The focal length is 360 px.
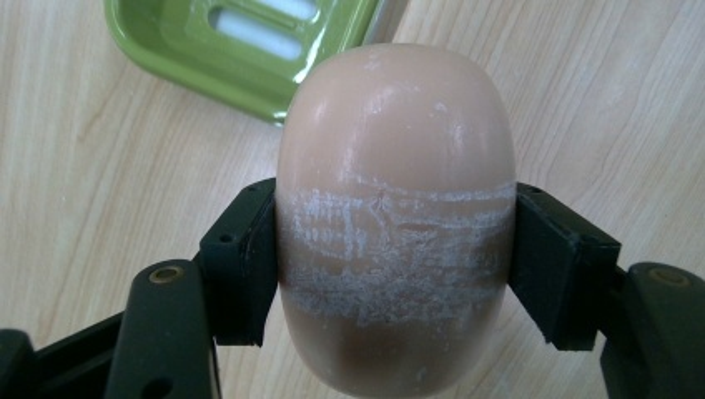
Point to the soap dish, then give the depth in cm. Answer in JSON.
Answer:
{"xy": [241, 45], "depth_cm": 15.0}

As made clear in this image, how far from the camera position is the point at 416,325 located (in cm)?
7.2

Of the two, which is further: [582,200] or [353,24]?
[582,200]

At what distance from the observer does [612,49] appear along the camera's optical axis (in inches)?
5.94

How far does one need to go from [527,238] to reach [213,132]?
5.64 inches

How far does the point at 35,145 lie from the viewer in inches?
6.90

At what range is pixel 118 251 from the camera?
0.183 m

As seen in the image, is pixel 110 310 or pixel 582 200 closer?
pixel 582 200

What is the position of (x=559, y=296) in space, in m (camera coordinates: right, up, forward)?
(0.039, -0.018, 0.067)

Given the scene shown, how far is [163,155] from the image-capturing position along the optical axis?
0.172 m

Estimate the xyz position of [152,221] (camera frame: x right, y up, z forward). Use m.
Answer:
(-0.100, -0.011, 0.178)

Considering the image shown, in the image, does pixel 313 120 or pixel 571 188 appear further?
pixel 571 188

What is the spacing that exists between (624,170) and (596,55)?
5.2 centimetres

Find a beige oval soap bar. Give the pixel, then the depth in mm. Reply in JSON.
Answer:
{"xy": [394, 225], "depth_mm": 67}

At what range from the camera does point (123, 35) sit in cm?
12.8

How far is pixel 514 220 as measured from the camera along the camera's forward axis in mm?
79

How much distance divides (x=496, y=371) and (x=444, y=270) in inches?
5.74

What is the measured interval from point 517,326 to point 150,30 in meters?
0.208

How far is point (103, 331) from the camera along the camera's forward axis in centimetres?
6.3
